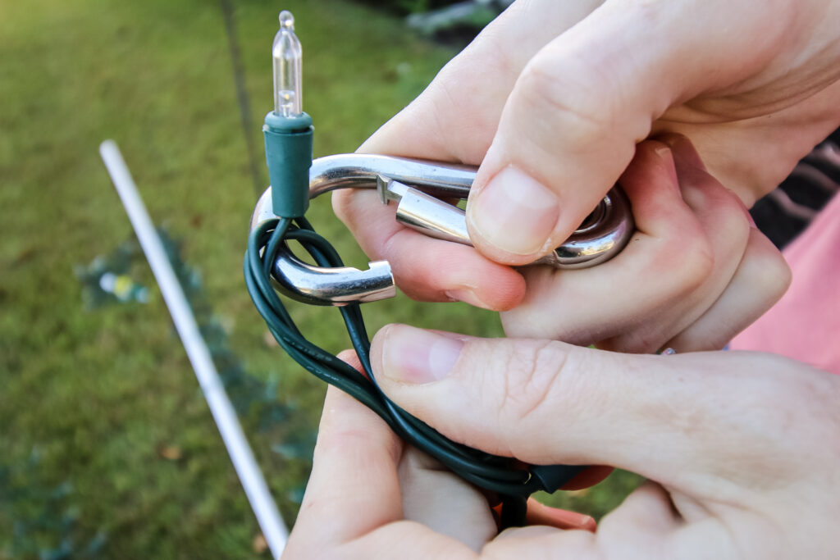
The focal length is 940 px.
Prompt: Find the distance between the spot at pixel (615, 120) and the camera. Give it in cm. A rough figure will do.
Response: 17

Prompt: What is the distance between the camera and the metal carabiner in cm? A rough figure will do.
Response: 20

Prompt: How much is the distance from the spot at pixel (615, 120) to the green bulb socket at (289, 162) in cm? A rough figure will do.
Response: 6

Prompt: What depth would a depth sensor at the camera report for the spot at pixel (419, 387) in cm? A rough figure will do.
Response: 19

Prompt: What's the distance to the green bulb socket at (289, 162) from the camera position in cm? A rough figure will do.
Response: 18

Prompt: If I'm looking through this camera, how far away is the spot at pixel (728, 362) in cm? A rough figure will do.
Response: 18

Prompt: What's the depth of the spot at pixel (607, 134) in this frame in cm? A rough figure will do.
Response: 17

